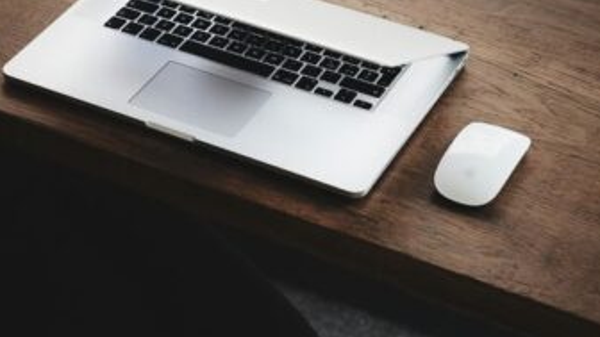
[INFO] estimated depth of the laptop keyboard: 171 centimeters
[INFO] Euclidean distance the laptop trackpad at 200,98 to the laptop keyboard at 256,50: 9 centimeters
[INFO] the surface at 475,236 range from camera: 156 centimeters
[INFO] the white computer mouse at 479,163 distance from viewpoint: 157 centimeters
[INFO] the laptop trackpad distance from lens: 166 centimeters
[INFO] distance the white computer mouse at 479,163 to the keyboard key at 227,59: 27 centimeters
[INFO] straight-line distance the surface at 593,327 to the surface at 475,236: 13 centimeters
